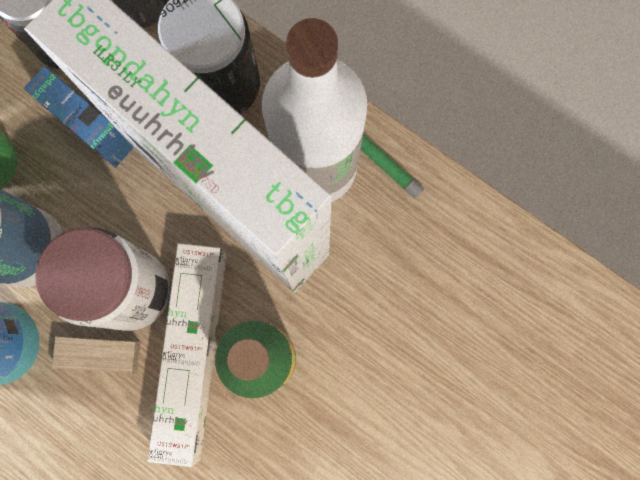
(1) Quick one: the block at column 96, row 355 or the bottle at column 317, row 107, which is farther out from the camera?
Solution: The block.
(2) At what distance from the camera does the jar at column 101, row 280 appear, in meters?
Solution: ~0.586 metres.
(3) what depth is point column 11, row 153 at
(in meters)
Solution: ~0.736 metres.
(4) In this photo, does point column 450, row 225 lie less than 0.4 metres from the point the shot was taken from? (Y/N)
Solution: N.
(5) Which of point column 174, row 459 and point column 476, row 43 is at the front, depth-wise?
Solution: Point column 174, row 459.
(6) What is the true 3D distance from point column 476, row 43 to the block at column 96, row 355, in meters?
Solution: ~1.039 metres.
(7) What's the depth to point column 235, row 108, in meters?
Solution: ~0.734 metres.
(8) Estimate the distance that separates the bottle at column 317, row 107 and point column 235, row 108. (in meters)
Solution: ~0.229 metres.
